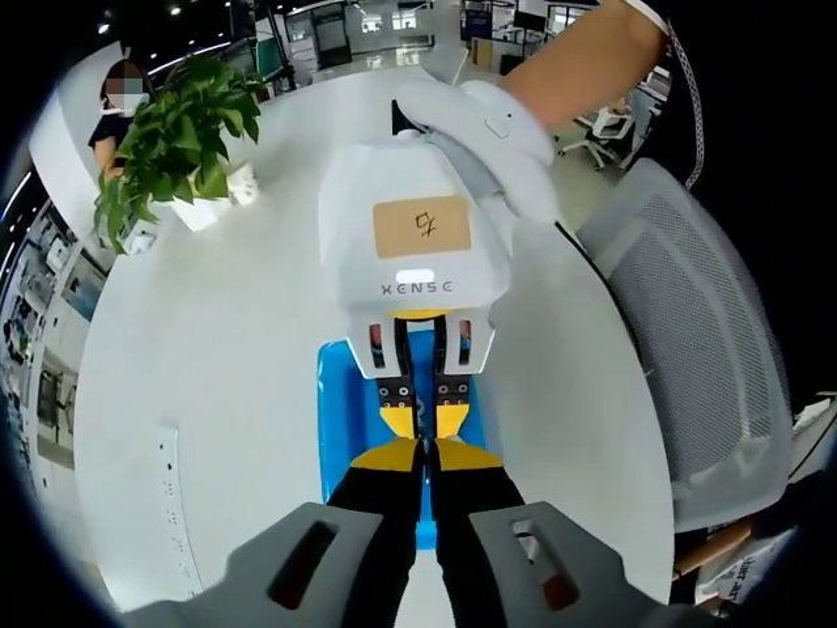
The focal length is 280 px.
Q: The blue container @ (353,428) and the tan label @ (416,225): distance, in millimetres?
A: They're about 212 mm apart.
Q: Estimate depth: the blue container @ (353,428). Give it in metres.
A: It's 0.229 m away.
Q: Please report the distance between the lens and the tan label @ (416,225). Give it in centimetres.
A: Roughly 6.8 cm from the viewpoint.
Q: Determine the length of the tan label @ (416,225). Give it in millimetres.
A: It's 24 mm long.
